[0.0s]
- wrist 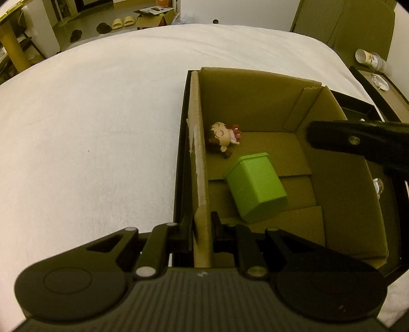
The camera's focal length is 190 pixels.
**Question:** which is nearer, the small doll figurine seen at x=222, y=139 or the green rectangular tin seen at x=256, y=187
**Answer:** the green rectangular tin

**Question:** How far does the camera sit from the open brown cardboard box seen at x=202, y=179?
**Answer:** 11 cm

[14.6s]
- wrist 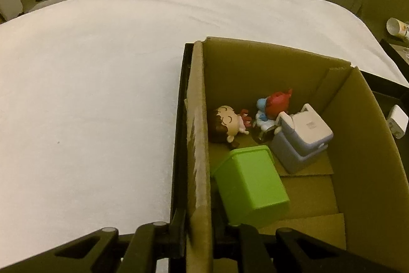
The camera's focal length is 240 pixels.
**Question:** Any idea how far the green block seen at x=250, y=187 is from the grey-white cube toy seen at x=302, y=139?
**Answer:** 7 cm

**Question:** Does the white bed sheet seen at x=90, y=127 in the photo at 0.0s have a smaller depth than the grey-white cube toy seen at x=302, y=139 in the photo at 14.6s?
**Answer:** no

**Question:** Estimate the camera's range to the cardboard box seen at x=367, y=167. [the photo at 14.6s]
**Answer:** 17 cm

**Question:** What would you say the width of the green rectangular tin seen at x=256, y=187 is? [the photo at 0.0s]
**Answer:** 5 cm

